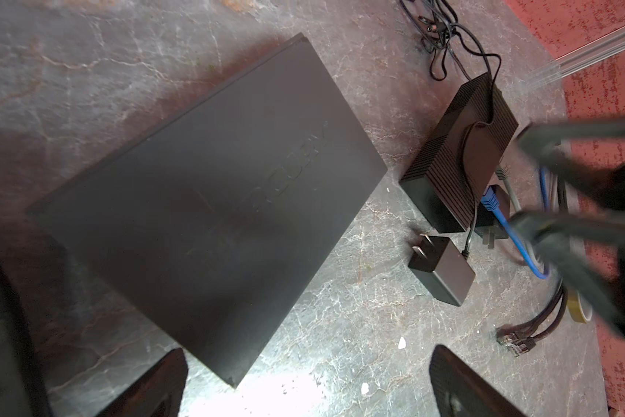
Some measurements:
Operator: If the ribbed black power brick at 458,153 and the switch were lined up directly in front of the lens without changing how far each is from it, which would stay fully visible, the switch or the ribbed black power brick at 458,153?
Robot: the switch
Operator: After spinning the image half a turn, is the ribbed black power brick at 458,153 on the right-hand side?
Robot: no
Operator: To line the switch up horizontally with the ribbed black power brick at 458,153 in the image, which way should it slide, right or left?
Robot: right
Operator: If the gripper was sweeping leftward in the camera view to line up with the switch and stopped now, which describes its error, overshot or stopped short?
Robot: stopped short
